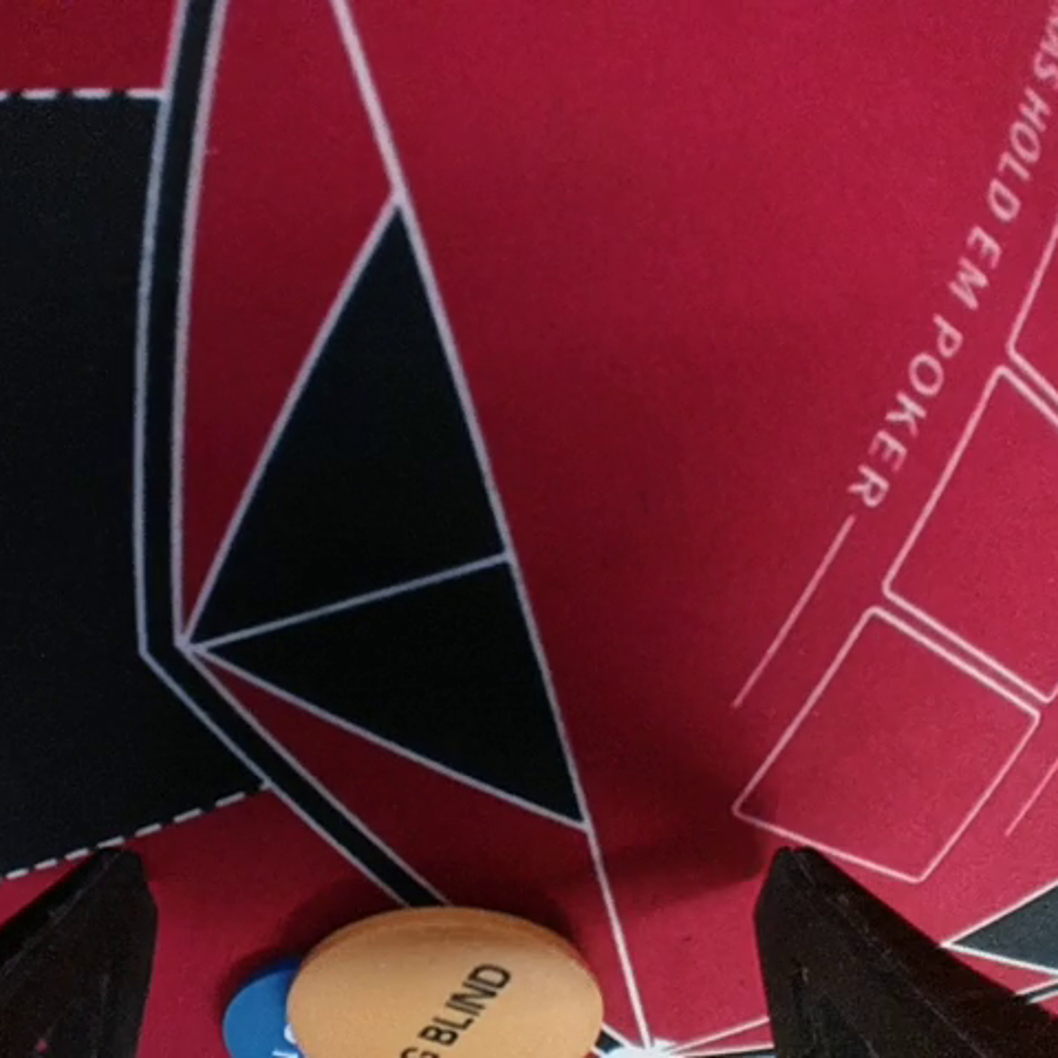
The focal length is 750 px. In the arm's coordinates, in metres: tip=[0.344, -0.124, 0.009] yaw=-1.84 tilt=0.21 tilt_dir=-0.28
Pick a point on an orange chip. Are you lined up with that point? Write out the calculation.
Orange chip: at (424, 981)
Where the gripper would land: (455, 892)
Offset right in the image ≈ -0.005 m
Offset up in the image ≈ -0.016 m
Image right, in the arm's axes = (cos(yaw), sin(yaw)) = (cos(-1.84), sin(-1.84)) = (-0.266, -0.964)
Image up, in the arm's axes = (-sin(yaw), cos(yaw)) = (0.964, -0.266)
Move = offset right × image right + offset up × image up = -0.005 × (-0.266, -0.964) + (-0.016) × (0.964, -0.266) = (-0.014, 0.009) m
New position = tip + move = (0.344, -0.124) + (-0.014, 0.009) = (0.330, -0.115) m
Length of the move = √((-0.014)² + 0.009²) = 0.017 m
Lined up (within 0.02 m)? 0.017 < 0.02, so yes
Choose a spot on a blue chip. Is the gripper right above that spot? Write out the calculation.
Blue chip: at (256, 1015)
Where the gripper would land: (455, 892)
Offset right in the image ≈ -0.033 m
Offset up in the image ≈ -0.032 m
Image right, in the arm's axes = (cos(yaw), sin(yaw)) = (cos(-1.84), sin(-1.84)) = (-0.266, -0.964)
Image up, in the arm's axes = (-sin(yaw), cos(yaw)) = (0.964, -0.266)
Move = offset right × image right + offset up × image up = -0.033 × (-0.266, -0.964) + (-0.032) × (0.964, -0.266) = (-0.022, 0.040) m
New position = tip + move = (0.344, -0.124) + (-0.022, 0.040) = (0.322, -0.084) m
Length of the move = √((-0.022)² + 0.040²) = 0.046 m
Lined up (within 0.02 m)? 0.046 ≥ 0.02, so no
